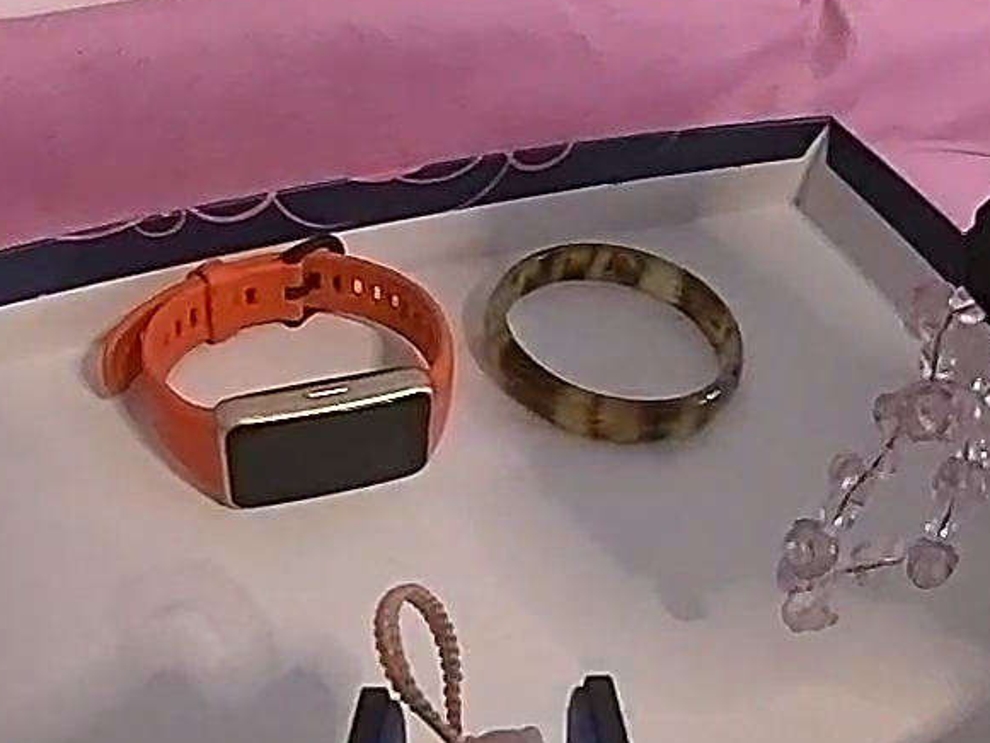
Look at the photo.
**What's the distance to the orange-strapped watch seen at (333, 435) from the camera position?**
0.199 metres.

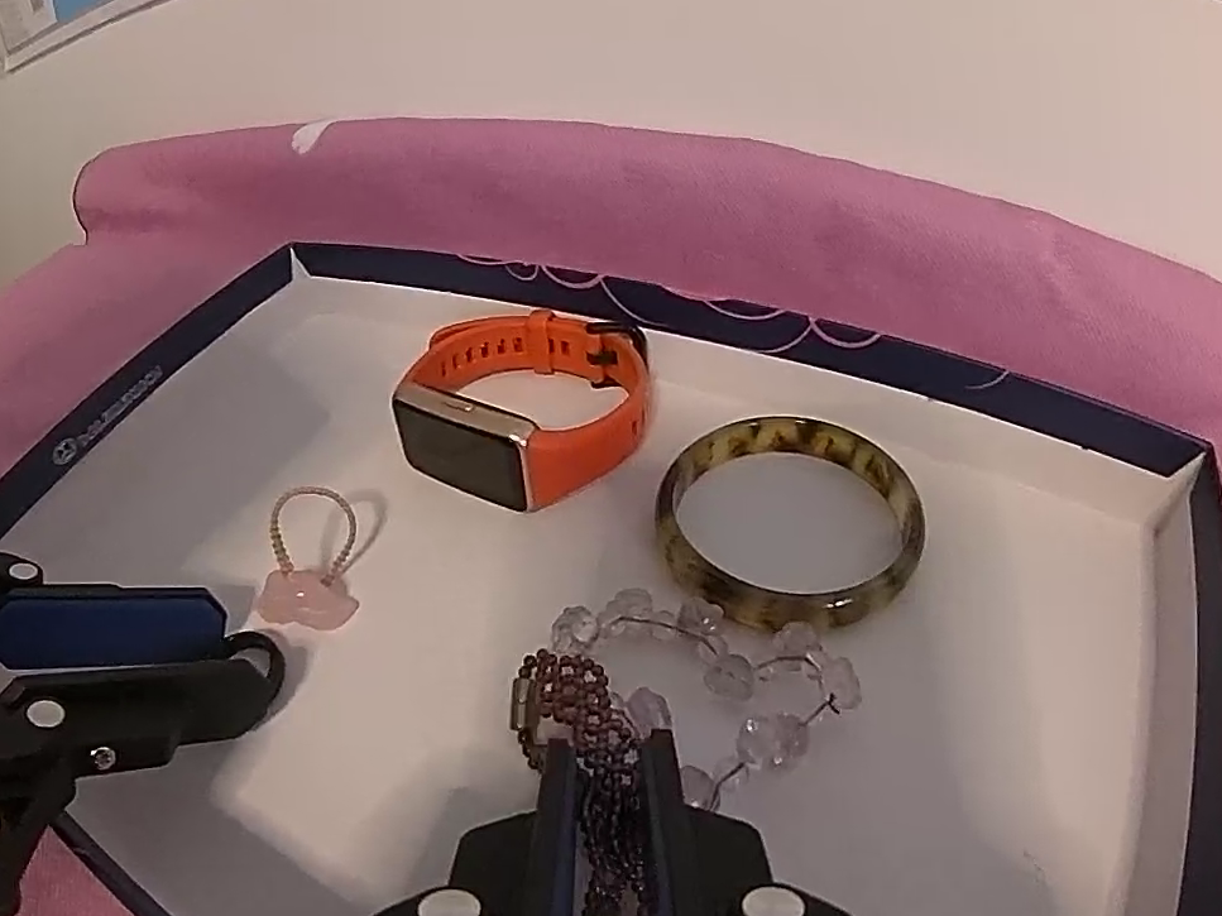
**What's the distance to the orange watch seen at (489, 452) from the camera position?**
0.178 metres.

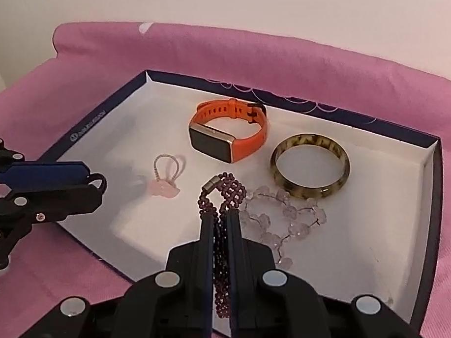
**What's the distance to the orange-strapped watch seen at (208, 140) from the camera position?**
0.239 metres.

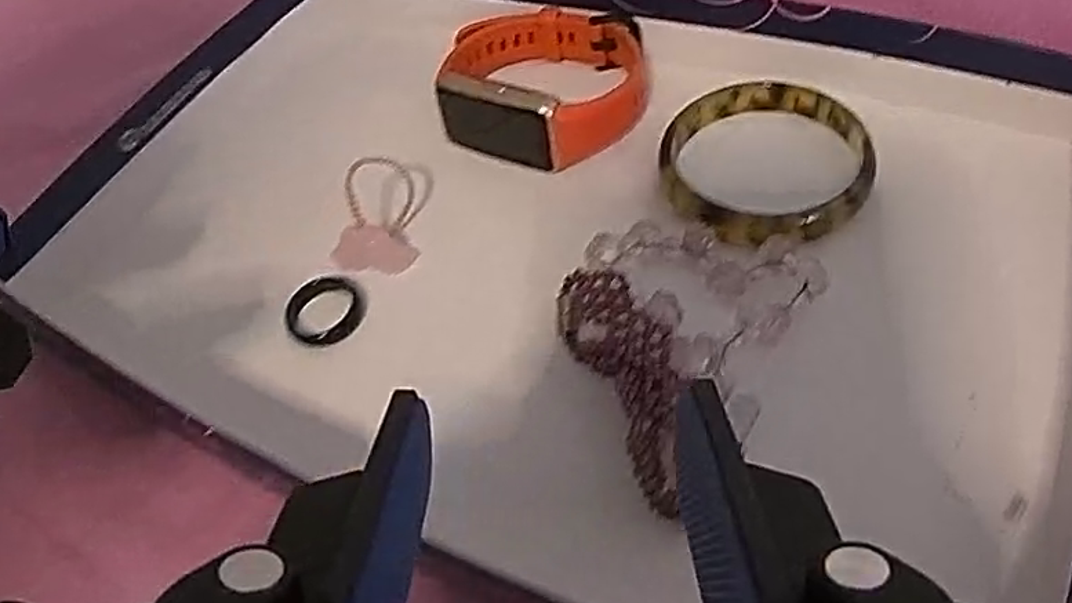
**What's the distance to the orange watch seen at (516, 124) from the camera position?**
0.245 metres.

